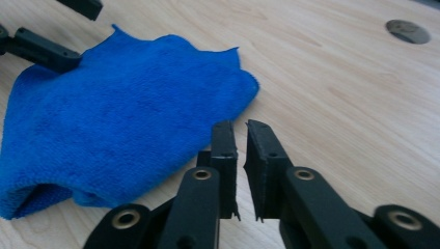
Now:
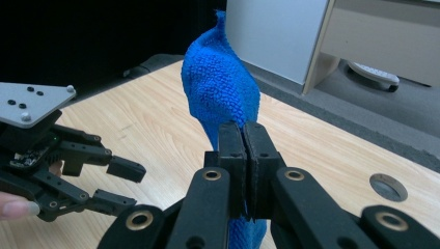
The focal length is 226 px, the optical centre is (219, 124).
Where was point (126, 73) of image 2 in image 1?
out of view
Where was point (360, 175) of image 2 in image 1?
[374, 20]
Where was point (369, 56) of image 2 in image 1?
out of view
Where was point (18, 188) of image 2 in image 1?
out of view
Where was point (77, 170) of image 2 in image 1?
out of view
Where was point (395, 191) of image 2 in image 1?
[416, 35]
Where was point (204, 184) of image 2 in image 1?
on the gripper
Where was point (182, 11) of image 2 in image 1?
out of view
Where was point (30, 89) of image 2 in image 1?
moved
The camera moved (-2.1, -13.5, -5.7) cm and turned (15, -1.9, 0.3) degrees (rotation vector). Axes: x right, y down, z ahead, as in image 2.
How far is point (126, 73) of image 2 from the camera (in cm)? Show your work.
Same point in image 1: out of view, so can't triangulate
Estimated depth: about 176.6 cm
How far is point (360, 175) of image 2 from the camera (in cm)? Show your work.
Same point in image 1: (374, 20)
Lens distortion: small
Without the rotation = (374, 20) rotated by (-15, 1.9, -0.3) degrees = (372, 83)
Parallax in y = 83 - 175 = -92 px
Pixels from centre = 83 - 124 = -41 px
Depth = (focal length * move down - pixels from centre * move ahead) / parallax = (226 * (-13.5) - (-41) * (-5.7)) / (-92) = (-3051 - 233.7) / (-92) = -3284.7 / (-92) = 35.7 cm
